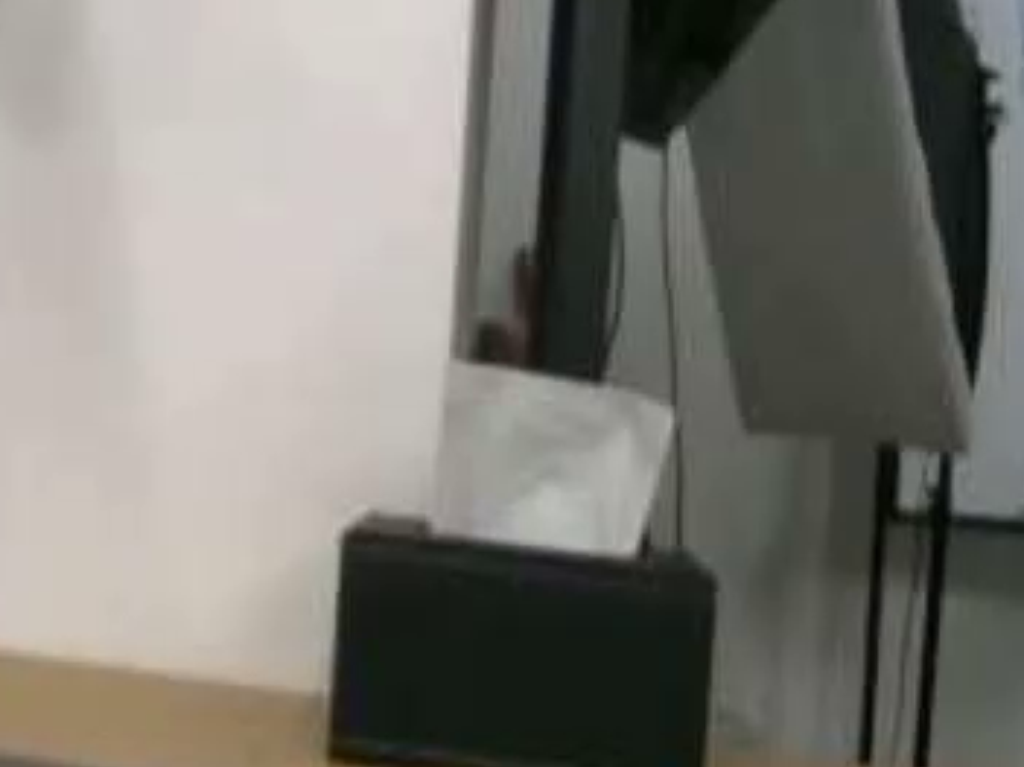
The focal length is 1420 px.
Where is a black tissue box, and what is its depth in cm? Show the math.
Pixel: (491, 660)
Opposite edges: (335, 636), (711, 685)
Span in the image = √((711 − 335)² + (685 − 636)²) = 379 px
Physical span ≈ 19.5 cm
Distance = focal length × physical span ÷ span in the image = 1420 × 19.5 ÷ 379 = 73.1 cm
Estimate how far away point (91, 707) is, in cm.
78.7
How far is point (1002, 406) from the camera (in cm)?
273.7
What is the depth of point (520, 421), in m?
0.78
